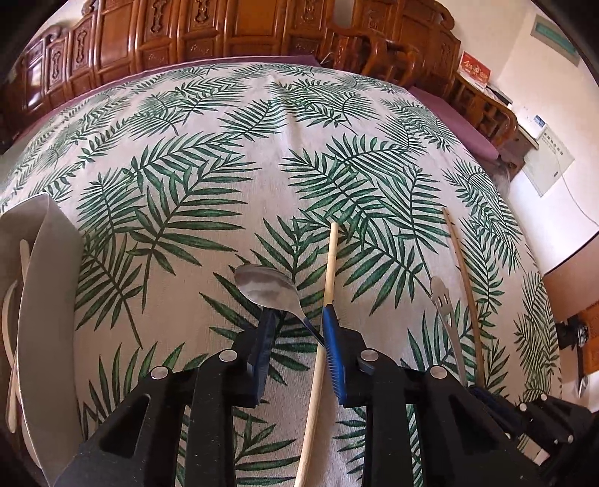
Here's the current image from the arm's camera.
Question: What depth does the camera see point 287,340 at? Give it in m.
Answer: about 0.124 m

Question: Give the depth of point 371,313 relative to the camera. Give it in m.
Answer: about 0.140 m

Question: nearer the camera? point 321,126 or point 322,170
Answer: point 322,170

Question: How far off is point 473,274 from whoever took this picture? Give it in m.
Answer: about 0.172 m

